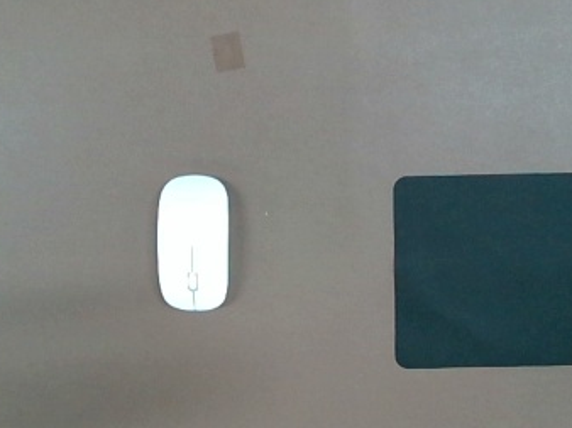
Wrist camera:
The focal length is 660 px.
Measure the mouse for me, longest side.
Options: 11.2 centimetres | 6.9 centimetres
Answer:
11.2 centimetres
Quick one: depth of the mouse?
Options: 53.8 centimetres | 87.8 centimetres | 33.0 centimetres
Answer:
53.8 centimetres
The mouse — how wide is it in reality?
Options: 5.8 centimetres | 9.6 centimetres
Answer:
5.8 centimetres
